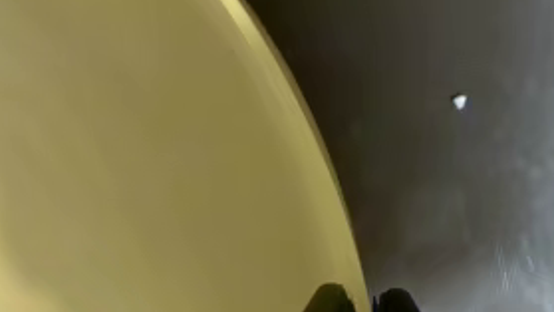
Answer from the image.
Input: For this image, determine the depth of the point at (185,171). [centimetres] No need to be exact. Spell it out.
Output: Twelve centimetres.
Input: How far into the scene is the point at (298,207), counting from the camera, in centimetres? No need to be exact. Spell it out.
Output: Eleven centimetres.
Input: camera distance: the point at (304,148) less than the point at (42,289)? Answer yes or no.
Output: Yes.
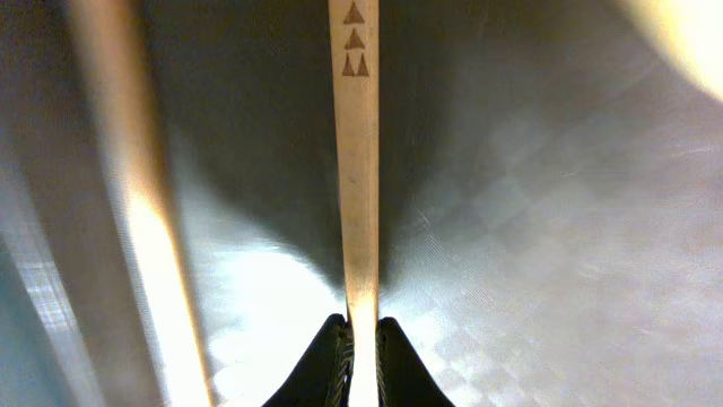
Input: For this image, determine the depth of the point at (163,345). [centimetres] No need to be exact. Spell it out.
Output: Ten centimetres.
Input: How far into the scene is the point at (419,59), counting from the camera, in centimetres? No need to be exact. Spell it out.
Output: Seven centimetres.
